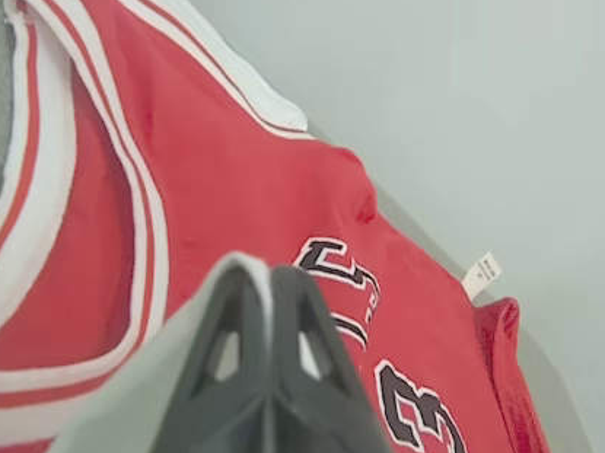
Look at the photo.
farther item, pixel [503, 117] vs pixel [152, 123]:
pixel [503, 117]
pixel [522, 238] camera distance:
83 cm
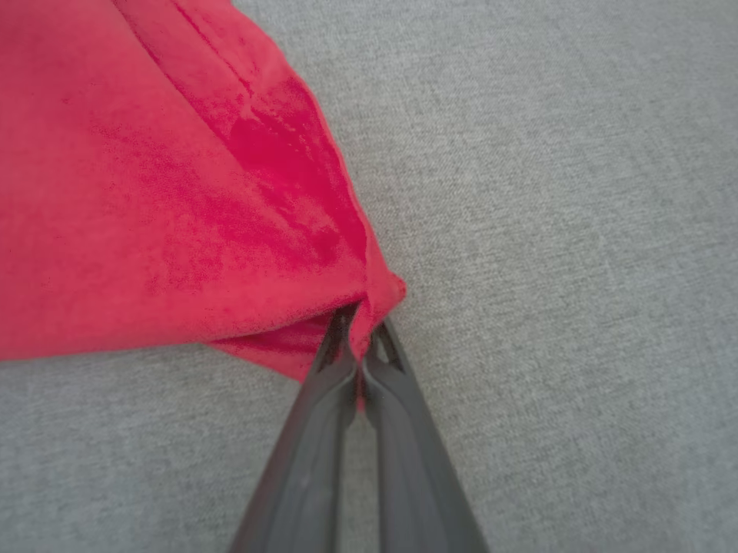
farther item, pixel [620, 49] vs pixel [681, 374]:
pixel [620, 49]
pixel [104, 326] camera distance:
10 cm
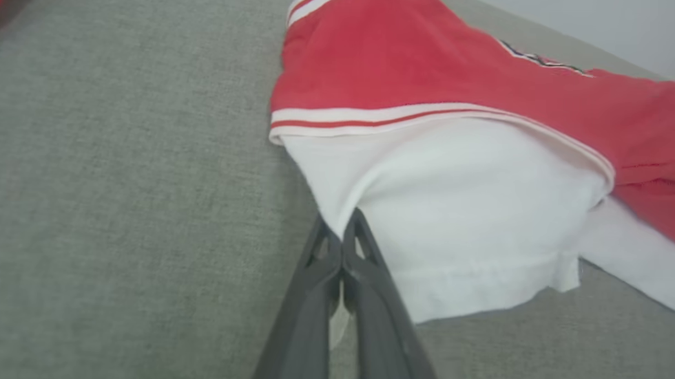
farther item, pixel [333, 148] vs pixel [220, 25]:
pixel [220, 25]
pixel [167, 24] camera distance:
18 cm
